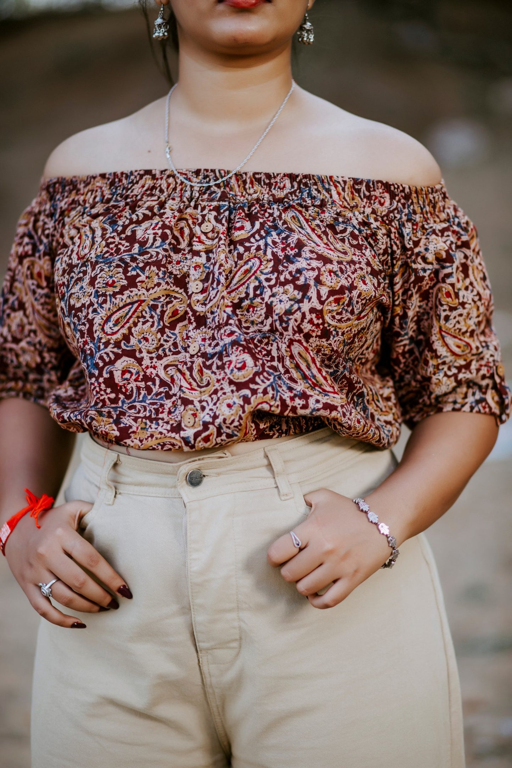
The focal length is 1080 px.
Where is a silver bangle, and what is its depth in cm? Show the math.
Pixel: (381, 531)
Opposite edges: (361, 498), (395, 561)
Apparent size = √((395 - 361)² + (561 - 498)²) = 72 px
True size ≈ 6.6 cm
Distance = focal length · true size / apparent size = 1080 · 6.6 / 72 = 99.0 cm
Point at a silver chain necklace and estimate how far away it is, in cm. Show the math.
Pixel: (232, 172)
Opposite edges: (169, 161), (292, 92)
Apparent size = √((292 - 169)² + (161 - 92)²) = 141 px
True size ≈ 14.2 cm
Distance = focal length · true size / apparent size = 1080 · 14.2 / 141 = 108.8 cm
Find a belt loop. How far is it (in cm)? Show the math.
Pixel: (105, 474)
Opposite edges: (107, 504), (110, 450)
Apparent size = √((110 - 107)² + (504 - 450)²) = 54 px
True size ≈ 5.1 cm
Distance = focal length · true size / apparent size = 1080 · 5.1 / 54 = 102.0 cm
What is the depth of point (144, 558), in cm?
98.7
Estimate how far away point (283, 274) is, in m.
0.99
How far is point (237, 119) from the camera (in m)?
1.10
